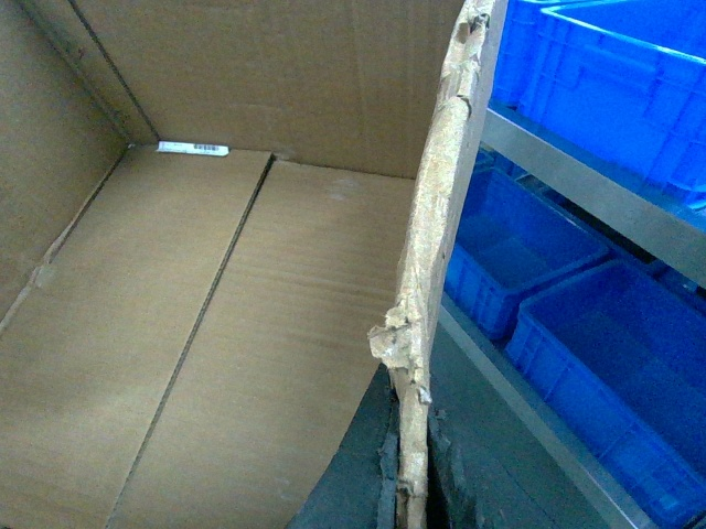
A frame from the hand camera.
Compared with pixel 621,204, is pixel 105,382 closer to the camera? yes
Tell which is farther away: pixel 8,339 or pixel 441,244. pixel 8,339
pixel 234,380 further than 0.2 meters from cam yes
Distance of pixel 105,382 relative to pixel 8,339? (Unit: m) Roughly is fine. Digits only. 0.09
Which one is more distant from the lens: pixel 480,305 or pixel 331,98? pixel 480,305
